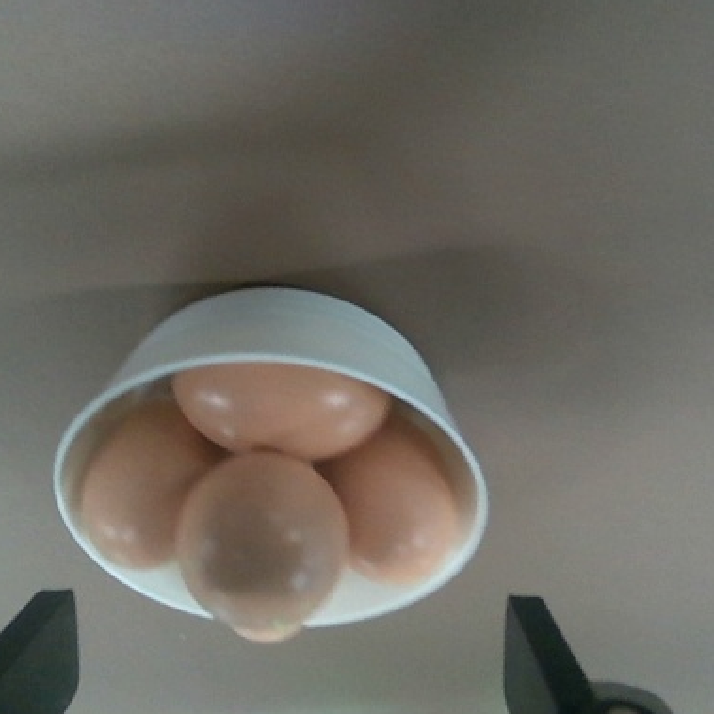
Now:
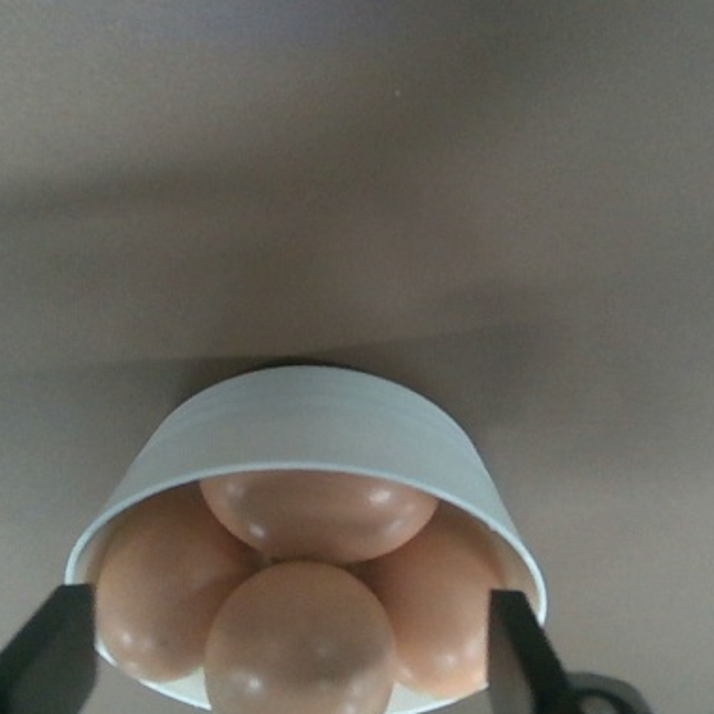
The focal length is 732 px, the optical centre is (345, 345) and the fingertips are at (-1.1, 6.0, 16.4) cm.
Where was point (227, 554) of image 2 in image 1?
[196, 453]
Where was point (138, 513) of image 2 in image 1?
[118, 419]
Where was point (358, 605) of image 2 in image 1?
[313, 489]
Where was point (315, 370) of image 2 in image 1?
[284, 290]
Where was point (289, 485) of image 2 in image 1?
[253, 383]
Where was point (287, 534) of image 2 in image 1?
[250, 430]
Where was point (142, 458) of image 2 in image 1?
[122, 368]
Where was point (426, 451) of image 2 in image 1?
[379, 357]
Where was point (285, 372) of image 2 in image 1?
[256, 291]
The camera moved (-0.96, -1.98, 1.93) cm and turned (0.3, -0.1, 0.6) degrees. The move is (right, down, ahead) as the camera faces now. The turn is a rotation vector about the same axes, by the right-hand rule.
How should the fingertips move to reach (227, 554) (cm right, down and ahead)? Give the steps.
In image 1: (196, 453)
Lens distortion: small
Without the rotation = (196, 453) rotated by (-0.3, 0.1, -0.6) degrees = (198, 458)
Shift in y = 458 - 554 = -96 px
Pixels from centre = 458 - 345 = 113 px
Depth = (focal length * move down - pixels from centre * move ahead) / shift = (732 * (-1.98) - 113 * 1.93) / (-96) = (-1449.36 - 218.09) / (-96) = -1667.45 / (-96) = 17.4 cm
Right of the camera = (x - centre x) * depth / focal length = (227 - 345) * 17.4 / 732 = -2.8 cm
Down from the camera = (y - centre y) * depth / focal length = (554 - 345) * 17.4 / 732 = 5.0 cm
Offset = (right, down, depth) - fingertips = (-2.8, 5.0, 17.4) - (-1.1, 6.0, 16.4) = (-1.7, -1.0, 1.0) cm
Would the fingertips close on that exact spot? maybe
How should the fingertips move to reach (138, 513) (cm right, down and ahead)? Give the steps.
In image 1: (118, 419)
Lens distortion: small
Without the rotation = (118, 419) rotated by (-0.3, 0.1, -0.6) degrees = (120, 425)
Shift in y = 425 - 513 = -88 px
Pixels from centre = 425 - 345 = 80 px
Depth = (focal length * move down - pixels from centre * move ahead) / shift = (732 * (-1.98) - 80 * 1.93) / (-88) = (-1449.36 - 154.4) / (-88) = -1603.76 / (-88) = 18.2 cm
Right of the camera = (x - centre x) * depth / focal length = (138 - 345) * 18.2 / 732 = -5.1 cm
Down from the camera = (y - centre y) * depth / focal length = (513 - 345) * 18.2 / 732 = 4.2 cm
Offset = (right, down, depth) - fingertips = (-5.1, 4.2, 18.2) - (-1.1, 6.0, 16.4) = (-4.0, -1.8, 1.8) cm
Would the fingertips close on that exact spot? no
